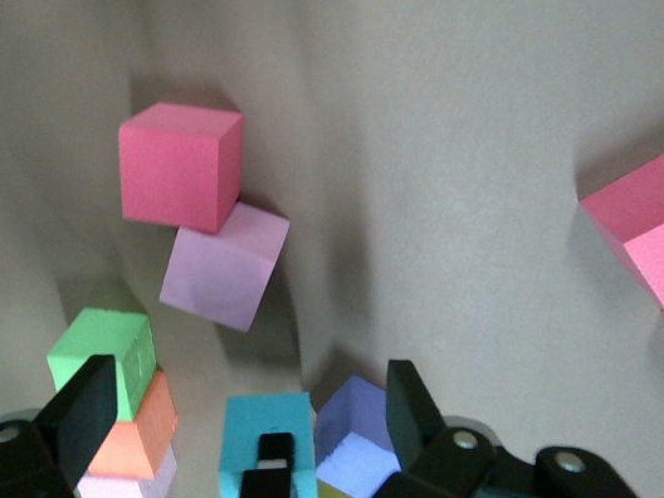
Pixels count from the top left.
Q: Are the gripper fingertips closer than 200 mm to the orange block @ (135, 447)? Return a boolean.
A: false
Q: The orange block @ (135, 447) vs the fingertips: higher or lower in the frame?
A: lower
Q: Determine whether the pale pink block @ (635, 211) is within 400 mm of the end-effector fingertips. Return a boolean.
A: true
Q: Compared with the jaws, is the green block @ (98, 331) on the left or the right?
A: left
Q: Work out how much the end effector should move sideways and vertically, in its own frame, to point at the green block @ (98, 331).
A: left: 138 mm; down: 62 mm
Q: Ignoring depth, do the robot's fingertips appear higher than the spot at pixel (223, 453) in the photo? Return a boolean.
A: true
